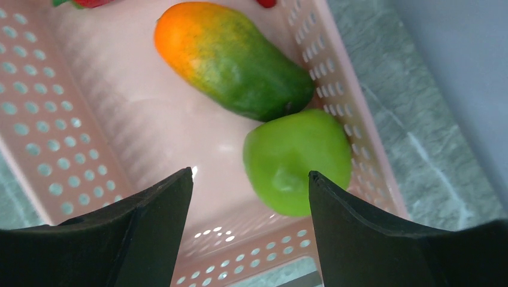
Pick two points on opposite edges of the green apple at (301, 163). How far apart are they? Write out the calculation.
Actual size ≈ 7.2 cm
Endpoints: (251, 182), (349, 146)
Size in pixels = √((349 − 251)² + (182 − 146)²) = 104 px
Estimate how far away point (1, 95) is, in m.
0.163
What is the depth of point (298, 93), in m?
0.188
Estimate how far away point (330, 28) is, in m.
0.141
